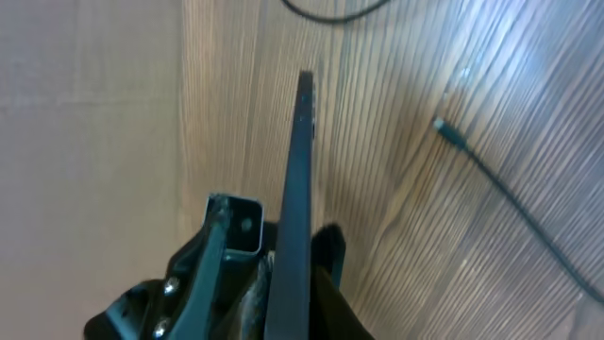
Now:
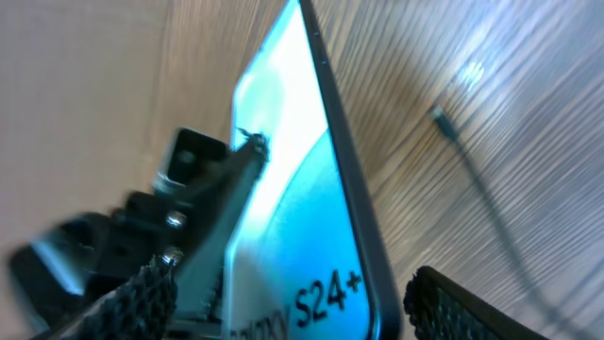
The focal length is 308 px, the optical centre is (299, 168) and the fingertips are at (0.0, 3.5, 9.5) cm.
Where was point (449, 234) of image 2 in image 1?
[483, 241]
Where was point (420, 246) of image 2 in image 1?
[456, 259]
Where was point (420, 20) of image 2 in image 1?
[401, 41]
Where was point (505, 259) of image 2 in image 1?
[548, 258]
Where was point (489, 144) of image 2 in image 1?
[499, 143]
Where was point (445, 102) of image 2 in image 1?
[445, 111]
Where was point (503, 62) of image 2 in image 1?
[490, 63]
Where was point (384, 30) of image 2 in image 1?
[370, 57]
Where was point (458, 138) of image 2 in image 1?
[466, 143]
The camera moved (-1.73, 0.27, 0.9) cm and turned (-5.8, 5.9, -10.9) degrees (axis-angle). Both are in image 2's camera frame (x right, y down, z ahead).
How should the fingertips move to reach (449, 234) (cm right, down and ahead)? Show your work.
Same point in image 1: (483, 241)
Lens distortion: small
With the camera's turn undone = (483, 241) rotated by (5.8, -5.9, 10.9) degrees = (426, 234)
Shift in x = 426 - 449 = -23 px
Pixels from centre = 426 - 299 = 127 px
Depth = (focal length * move right - pixels from centre * move ahead) / shift = (308 * (-1.73) - 127 * 0.9) / (-23) = (-532.84 - 114.3) / (-23) = -647.14 / (-23) = 28.1 cm
Right of the camera: about 13.9 cm
Down from the camera: about 6.1 cm
Offset = (right, down, depth) - fingertips = (13.9, 6.1, 28.1) - (0.0, 3.5, 9.5) = (13.9, 2.6, 18.6) cm
Between the fingers? no
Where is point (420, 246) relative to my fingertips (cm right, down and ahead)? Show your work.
Same point in image 1: (456, 259)
Lens distortion: small
With the camera's turn undone = (456, 259) rotated by (5.8, -5.9, 10.9) degrees = (399, 246)
Shift in x = 399 - 420 = -21 px
Pixels from centre = 399 - 299 = 100 px
Depth = (focal length * move right - pixels from centre * move ahead) / shift = (308 * (-1.73) - 100 * 0.9) / (-21) = (-532.84 - 90) / (-21) = -622.84 / (-21) = 29.7 cm
Right of the camera: about 11.8 cm
Down from the camera: about 7.6 cm
Offset = (right, down, depth) - fingertips = (11.8, 7.6, 29.7) - (0.0, 3.5, 9.5) = (11.8, 4.1, 20.2) cm
Between the fingers? no
